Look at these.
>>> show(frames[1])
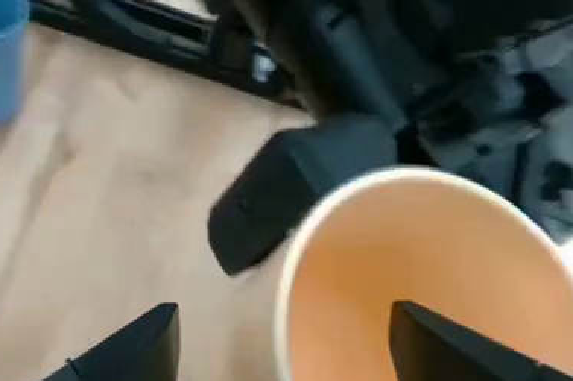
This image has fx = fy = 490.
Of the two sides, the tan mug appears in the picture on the right.
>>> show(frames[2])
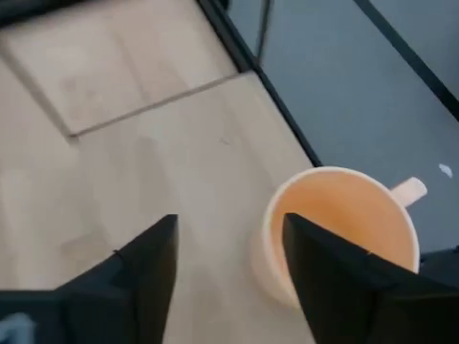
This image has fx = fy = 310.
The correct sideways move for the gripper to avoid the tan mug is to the left.
